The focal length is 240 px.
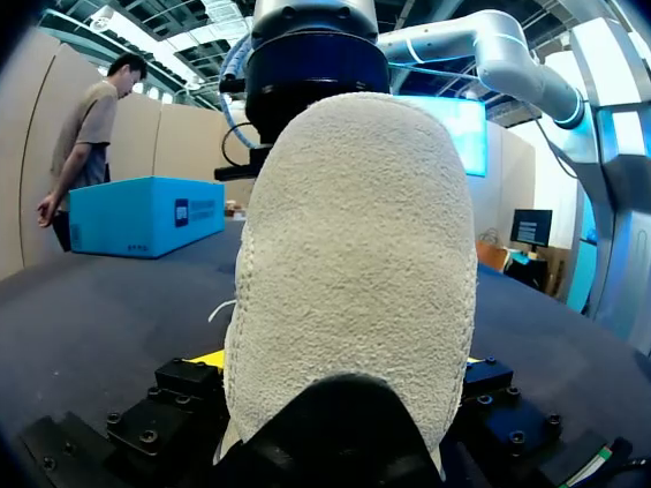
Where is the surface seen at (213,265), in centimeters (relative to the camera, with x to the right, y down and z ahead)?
(-17.1, 3.2, 34.5)

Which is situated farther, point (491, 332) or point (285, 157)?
point (491, 332)

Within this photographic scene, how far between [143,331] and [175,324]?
31 millimetres

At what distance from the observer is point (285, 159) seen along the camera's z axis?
0.062 metres

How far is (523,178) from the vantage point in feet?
6.766

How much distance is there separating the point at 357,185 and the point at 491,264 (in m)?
1.854

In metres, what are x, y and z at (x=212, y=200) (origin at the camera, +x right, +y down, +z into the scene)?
(-0.301, -0.119, 0.595)

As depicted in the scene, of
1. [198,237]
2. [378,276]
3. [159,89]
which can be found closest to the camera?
[378,276]

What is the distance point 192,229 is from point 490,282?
1.963 ft

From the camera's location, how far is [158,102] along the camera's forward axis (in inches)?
65.68

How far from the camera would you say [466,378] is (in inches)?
2.42

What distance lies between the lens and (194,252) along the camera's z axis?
420mm

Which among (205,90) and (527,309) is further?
(205,90)

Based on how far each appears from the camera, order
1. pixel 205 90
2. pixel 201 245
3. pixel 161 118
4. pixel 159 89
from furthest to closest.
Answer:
pixel 205 90 → pixel 159 89 → pixel 161 118 → pixel 201 245

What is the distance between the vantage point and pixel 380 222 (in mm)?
55

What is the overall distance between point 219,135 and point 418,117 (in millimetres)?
2893

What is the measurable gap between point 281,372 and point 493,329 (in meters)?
0.225

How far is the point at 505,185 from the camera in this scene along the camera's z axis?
200.2 centimetres

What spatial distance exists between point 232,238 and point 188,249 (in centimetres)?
15.9

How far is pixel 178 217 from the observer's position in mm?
420

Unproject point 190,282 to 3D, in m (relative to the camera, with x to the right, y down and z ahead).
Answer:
(-0.170, 0.046, 0.272)

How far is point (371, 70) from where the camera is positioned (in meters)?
0.092

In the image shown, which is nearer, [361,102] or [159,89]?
[361,102]
